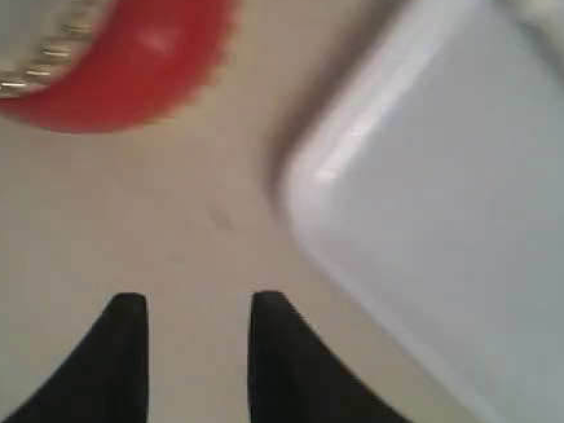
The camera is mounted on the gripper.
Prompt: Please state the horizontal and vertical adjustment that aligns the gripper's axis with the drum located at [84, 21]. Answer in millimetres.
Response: 36 left, then 44 up

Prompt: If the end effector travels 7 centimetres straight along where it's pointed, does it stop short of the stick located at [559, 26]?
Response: Yes

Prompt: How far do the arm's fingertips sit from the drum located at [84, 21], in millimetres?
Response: 129

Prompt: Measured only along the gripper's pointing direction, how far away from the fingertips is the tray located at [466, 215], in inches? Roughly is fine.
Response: 5

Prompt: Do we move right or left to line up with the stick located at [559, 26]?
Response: right

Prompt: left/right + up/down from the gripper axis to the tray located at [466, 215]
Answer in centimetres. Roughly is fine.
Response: 10 right, then 3 down

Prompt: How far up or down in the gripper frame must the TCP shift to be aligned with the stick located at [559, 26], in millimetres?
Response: 39 up

